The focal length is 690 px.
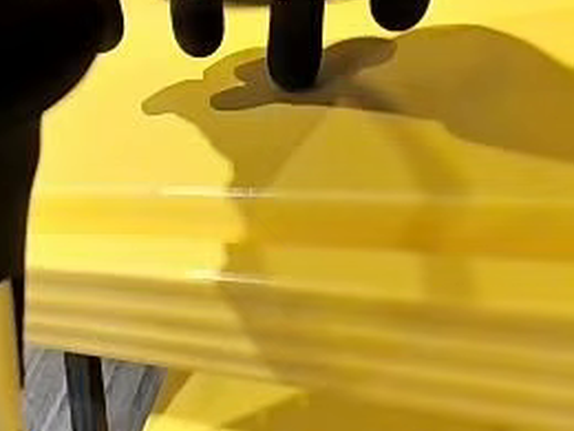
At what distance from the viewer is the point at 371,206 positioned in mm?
149

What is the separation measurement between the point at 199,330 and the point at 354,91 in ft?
0.234

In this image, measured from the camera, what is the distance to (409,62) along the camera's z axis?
0.597 ft

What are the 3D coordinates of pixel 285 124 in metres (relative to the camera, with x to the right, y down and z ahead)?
(0.000, -0.023, 0.177)

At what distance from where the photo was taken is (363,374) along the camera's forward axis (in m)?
0.145

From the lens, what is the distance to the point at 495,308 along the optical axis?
0.385ft

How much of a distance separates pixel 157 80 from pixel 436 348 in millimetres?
118

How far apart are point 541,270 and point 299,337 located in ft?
0.162

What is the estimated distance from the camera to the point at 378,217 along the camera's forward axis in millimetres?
146

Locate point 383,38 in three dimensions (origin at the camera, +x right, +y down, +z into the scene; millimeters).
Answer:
(24, -45, 175)

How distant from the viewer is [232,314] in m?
0.147

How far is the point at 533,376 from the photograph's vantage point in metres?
0.125

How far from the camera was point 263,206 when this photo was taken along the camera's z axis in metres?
0.158

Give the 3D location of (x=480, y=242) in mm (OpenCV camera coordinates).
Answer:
(38, 5, 139)

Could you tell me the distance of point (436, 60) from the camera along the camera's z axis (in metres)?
0.179

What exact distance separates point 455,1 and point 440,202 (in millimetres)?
74

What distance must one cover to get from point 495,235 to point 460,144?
1.05 inches
